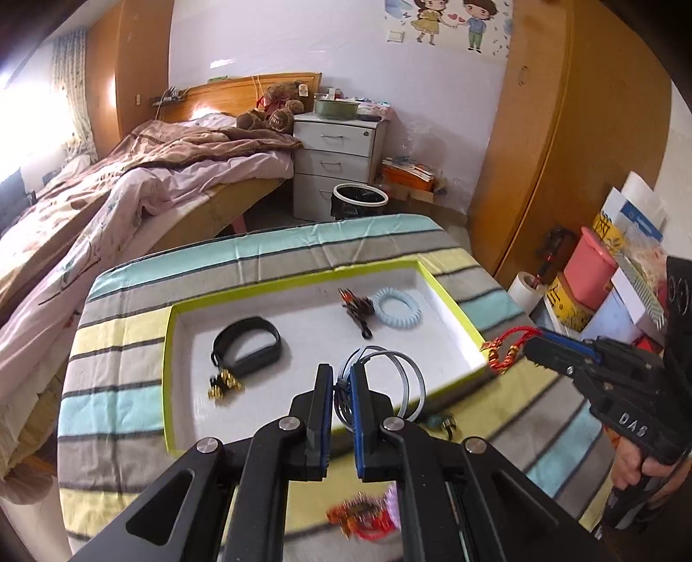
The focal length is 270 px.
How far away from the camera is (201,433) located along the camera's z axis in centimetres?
17.2

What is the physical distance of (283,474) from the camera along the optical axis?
6.3 centimetres

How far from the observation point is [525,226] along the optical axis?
749mm

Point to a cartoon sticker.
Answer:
[450, 21]

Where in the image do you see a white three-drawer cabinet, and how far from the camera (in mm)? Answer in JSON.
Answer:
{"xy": [337, 159], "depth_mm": 1119}

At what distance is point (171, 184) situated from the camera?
0.657m

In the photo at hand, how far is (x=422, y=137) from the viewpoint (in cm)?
128.7

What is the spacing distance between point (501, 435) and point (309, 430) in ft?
0.691

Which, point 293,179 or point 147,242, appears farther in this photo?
point 293,179

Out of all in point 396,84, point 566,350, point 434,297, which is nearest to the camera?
point 566,350

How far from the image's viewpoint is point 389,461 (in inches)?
2.65

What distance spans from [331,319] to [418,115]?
1511 millimetres

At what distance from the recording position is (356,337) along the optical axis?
0.839 feet

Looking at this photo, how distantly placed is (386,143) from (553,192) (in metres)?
1.026

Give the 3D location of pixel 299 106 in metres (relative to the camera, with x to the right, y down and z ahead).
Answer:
(-0.224, -0.994, 1.065)

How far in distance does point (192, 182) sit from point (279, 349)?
2.609 feet

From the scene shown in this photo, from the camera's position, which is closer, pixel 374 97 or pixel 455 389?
pixel 455 389

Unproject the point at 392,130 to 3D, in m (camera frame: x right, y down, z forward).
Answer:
(0.283, -1.000, 1.289)

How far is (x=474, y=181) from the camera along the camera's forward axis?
4.532 ft
